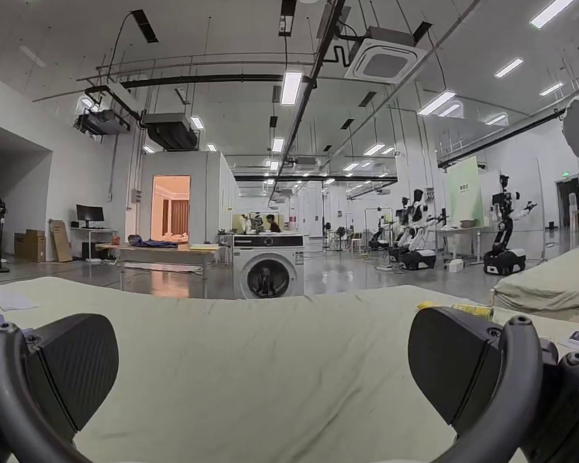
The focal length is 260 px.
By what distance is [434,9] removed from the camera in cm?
364.4

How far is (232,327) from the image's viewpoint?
2.692 feet

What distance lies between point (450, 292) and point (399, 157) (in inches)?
212.64

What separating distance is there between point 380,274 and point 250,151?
21.615 feet

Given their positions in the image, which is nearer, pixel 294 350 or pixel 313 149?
pixel 294 350

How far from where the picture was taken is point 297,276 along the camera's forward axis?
86.67 inches

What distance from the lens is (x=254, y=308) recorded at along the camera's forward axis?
104.7 centimetres

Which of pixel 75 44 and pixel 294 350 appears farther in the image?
pixel 75 44

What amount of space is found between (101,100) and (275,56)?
456.3 cm

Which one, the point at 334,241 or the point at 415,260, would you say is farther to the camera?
the point at 334,241

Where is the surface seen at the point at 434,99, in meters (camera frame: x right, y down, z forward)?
(3.235, -2.699, 4.599)

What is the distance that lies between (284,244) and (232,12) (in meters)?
5.098

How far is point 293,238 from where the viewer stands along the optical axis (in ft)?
7.206

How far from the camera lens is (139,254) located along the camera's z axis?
1.841 m

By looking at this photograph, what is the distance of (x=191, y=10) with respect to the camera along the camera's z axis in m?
3.723

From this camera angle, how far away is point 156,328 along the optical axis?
29.16 inches

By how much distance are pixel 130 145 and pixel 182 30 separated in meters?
3.373

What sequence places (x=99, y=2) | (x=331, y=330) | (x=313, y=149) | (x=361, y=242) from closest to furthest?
(x=331, y=330) → (x=99, y=2) → (x=361, y=242) → (x=313, y=149)

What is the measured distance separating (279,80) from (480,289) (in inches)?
189.26

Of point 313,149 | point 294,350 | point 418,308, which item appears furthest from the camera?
point 313,149

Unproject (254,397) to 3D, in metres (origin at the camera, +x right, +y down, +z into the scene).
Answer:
(-0.061, 0.332, 0.451)

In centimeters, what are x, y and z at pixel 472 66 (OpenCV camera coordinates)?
(579.2, -461.0, 552.9)

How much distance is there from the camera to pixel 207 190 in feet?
22.596
